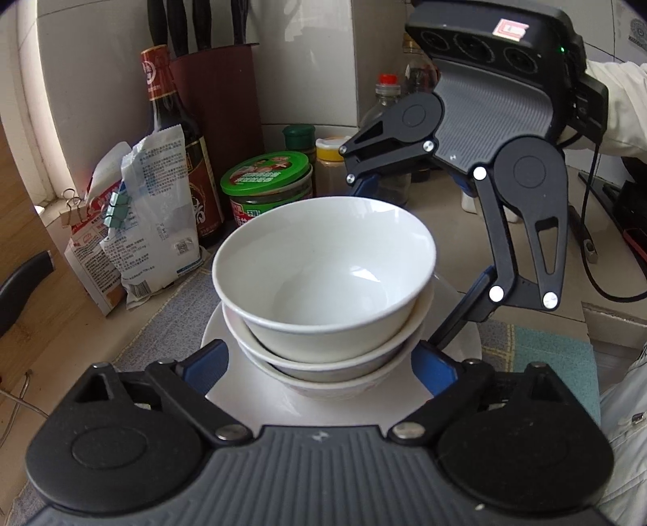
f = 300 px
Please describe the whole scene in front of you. A stack of white bowls sits on a white plate on a kitchen counter, with my black gripper in the foreground and another black gripper reaching in from the right. Behind the bowls are a tin with a green lid, bottles, jars, clipped packets and a dark holder with black-handled utensils. The wall at the back is covered in pale tiles.
Which is farther away in this picture, the white plate near (x=259, y=398) or the surface at (x=142, y=211)? the surface at (x=142, y=211)
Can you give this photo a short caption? Stacked white bowls between robot grippers
Determine the distance from the white plate near (x=259, y=398) to the surface at (x=102, y=326). I need it in m. 0.20 meters
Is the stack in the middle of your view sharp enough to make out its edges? Yes, the rims in the middle are clear and easy to make out.
how much farther is the surface at (x=102, y=326) compared to the surface at (x=148, y=62)
I need it in m. 0.05 meters
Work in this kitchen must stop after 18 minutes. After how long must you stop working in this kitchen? 18 minutes
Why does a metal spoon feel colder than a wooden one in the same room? Metal conducts heat away from your hand faster than wood does.
